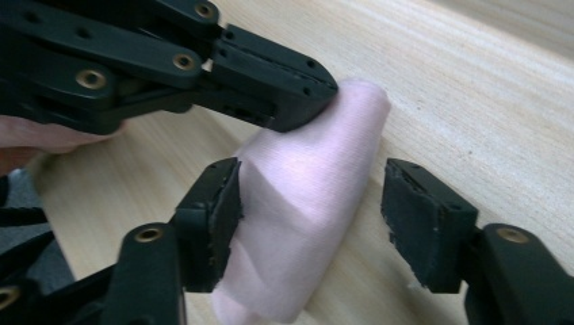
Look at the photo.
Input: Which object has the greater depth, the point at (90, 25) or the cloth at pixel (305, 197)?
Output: The cloth at pixel (305, 197)
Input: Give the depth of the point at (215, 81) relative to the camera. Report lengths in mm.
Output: 86 millimetres
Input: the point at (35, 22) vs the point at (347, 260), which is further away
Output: The point at (347, 260)
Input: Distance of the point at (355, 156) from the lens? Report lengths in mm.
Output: 99 millimetres
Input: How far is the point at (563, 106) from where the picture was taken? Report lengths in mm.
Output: 104 millimetres
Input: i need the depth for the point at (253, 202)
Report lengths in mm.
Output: 92 millimetres
